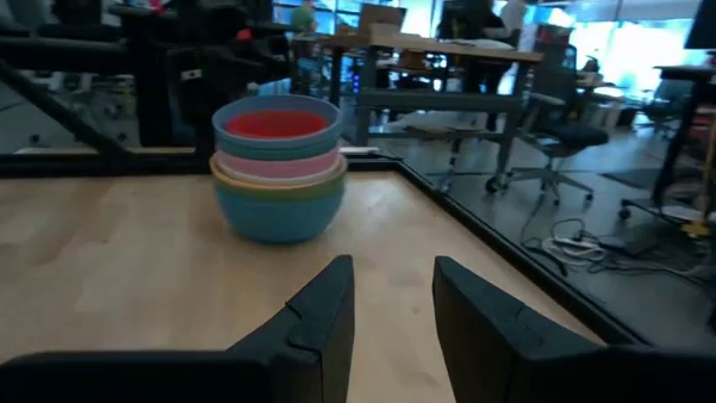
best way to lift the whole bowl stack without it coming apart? Support it from under the bottom bowl and keep it level so the nested ones don't slide out.
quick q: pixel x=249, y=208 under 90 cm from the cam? yes
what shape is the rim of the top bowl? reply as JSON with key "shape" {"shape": "round"}
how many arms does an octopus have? An octopus has eight arms.
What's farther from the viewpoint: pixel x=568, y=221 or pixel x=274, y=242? Comparing how far pixel x=568, y=221 and pixel x=274, y=242 are from the camera, the farther is pixel x=568, y=221.
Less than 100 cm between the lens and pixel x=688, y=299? no
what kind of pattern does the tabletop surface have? light wood grain
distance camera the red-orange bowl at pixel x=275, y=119 The estimated depth of the red-orange bowl at pixel x=275, y=119 from the camera is 52.8 cm.
